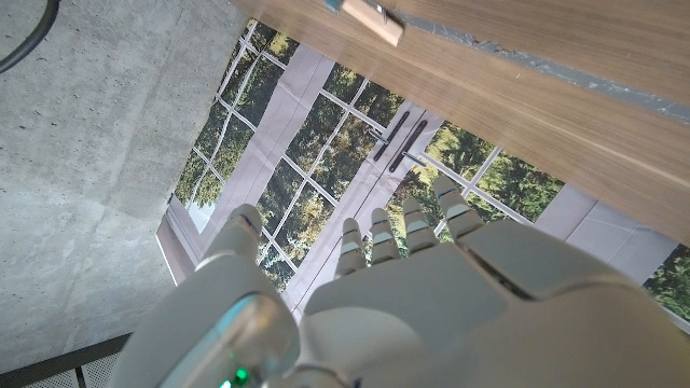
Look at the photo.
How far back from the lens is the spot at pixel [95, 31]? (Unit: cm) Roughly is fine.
62 centimetres, roughly.
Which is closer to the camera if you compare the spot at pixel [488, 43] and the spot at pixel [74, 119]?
The spot at pixel [488, 43], it seems.
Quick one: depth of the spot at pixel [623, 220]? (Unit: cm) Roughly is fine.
About 36 centimetres from the camera.
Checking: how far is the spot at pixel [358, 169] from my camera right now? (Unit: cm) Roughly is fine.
56 centimetres from the camera.
